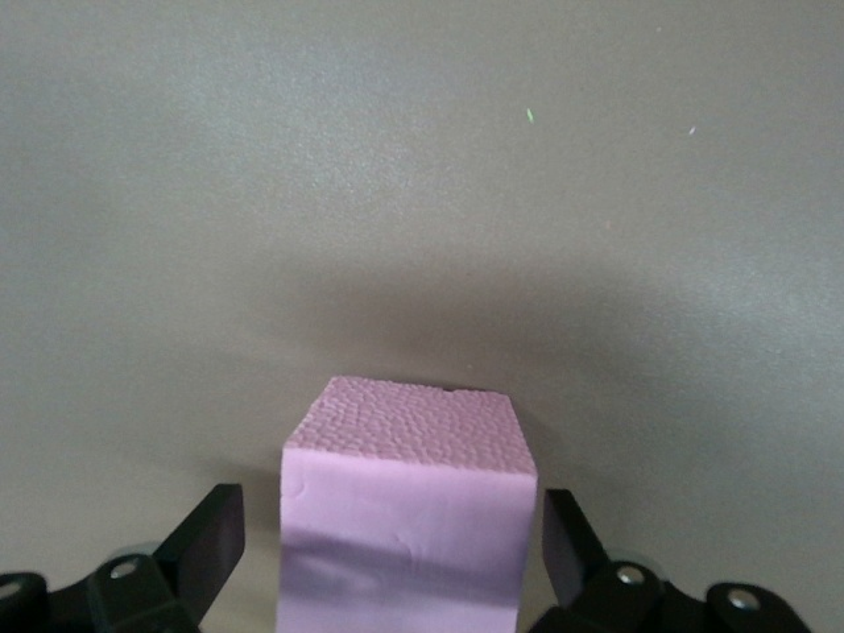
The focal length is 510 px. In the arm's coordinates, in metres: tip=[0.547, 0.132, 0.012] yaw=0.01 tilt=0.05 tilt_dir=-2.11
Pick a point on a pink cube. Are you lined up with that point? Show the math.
Pink cube: at (410, 516)
Where the gripper would land: (394, 515)
Error right in the image ≈ 0.008 m
Error up in the image ≈ 0.021 m
Image right, in the arm's axes = (cos(yaw), sin(yaw)) = (cos(0.01), sin(0.01)) = (1.000, 0.010)
Image up, in the arm's axes = (-sin(yaw), cos(yaw)) = (-0.010, 1.000)
Move = error right · image right + error up · image up = 0.008 · (1.000, 0.010) + 0.021 · (-0.010, 1.000) = (0.008, 0.021) m
Goal = tip + move = (0.547, 0.132) + (0.008, 0.021) = (0.555, 0.153) m
Length of the move = √(0.008² + 0.021²) = 0.022 m
Lined up (within 0.02 m)? 0.022 ≥ 0.02, so no
